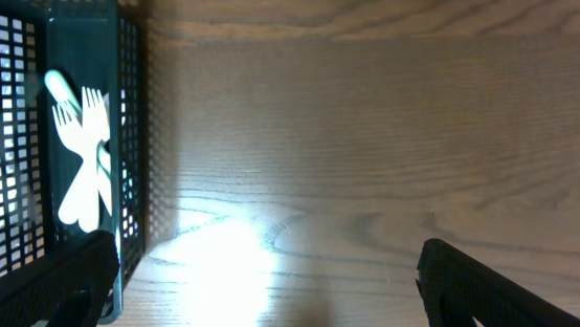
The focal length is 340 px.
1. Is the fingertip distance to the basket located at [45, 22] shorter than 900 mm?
yes
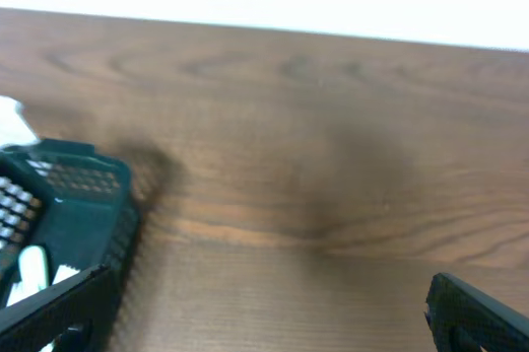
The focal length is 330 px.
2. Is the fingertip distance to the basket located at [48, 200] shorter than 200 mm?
no
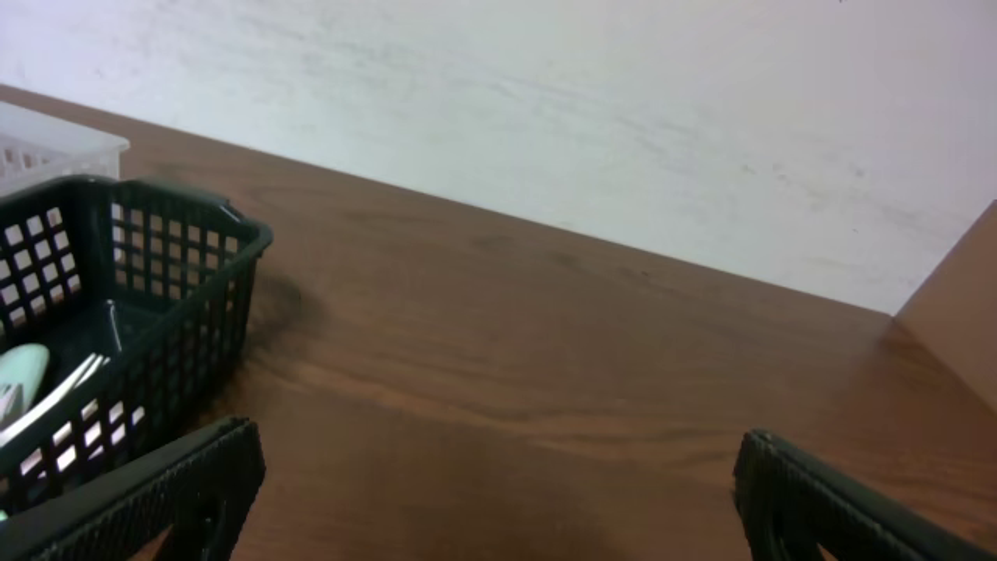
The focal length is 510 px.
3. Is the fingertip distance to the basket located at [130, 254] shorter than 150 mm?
no
